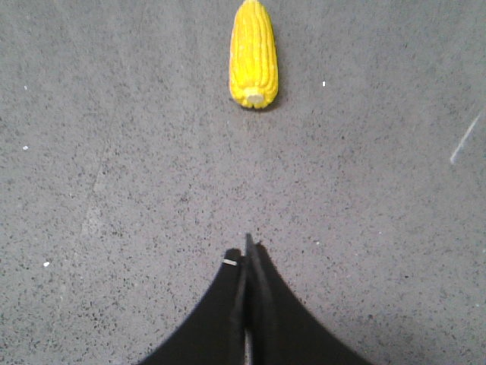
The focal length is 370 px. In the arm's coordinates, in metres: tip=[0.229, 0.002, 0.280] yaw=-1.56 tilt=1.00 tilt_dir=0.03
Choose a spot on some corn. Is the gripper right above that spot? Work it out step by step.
Corn: pixel (254, 70)
Spot straight below the gripper: below the picture
Gap right in the picture ≈ 0.005 m
Gap up in the picture ≈ 0.261 m
Picture right, in the arm's axes = (cos(yaw), sin(yaw)) = (cos(-1.56), sin(-1.56)) = (0.011, -1.000)
Picture up, in the arm's axes = (-sin(yaw), cos(yaw)) = (1.000, 0.011)
Move = gap right · picture right + gap up · picture up = 0.005 · (0.011, -1.000) + 0.261 · (1.000, 0.011) = (0.261, -0.002) m
Goal = tip + move = (0.229, 0.002) + (0.261, -0.002) = (0.490, 0.000) m
Length of the move = √(0.261² + (-0.002)²) = 0.261 m
Lined up (within 0.02 m)? 0.261 ≥ 0.02, so no
